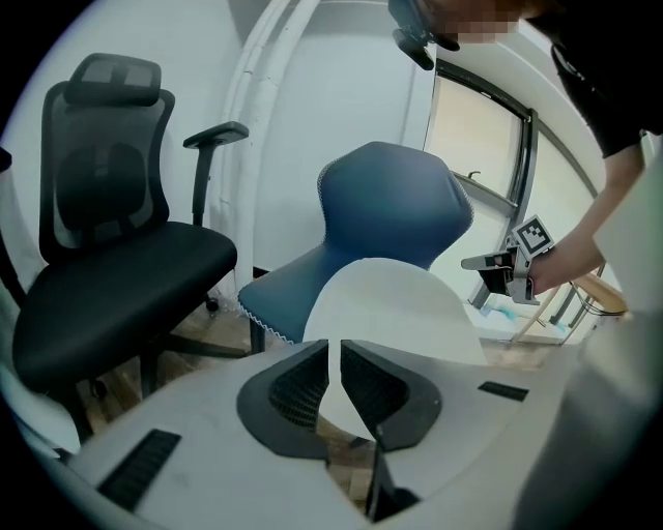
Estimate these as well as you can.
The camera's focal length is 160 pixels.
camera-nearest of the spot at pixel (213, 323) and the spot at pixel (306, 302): the spot at pixel (306, 302)
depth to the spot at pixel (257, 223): 81.1cm
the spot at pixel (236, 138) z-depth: 28.7cm
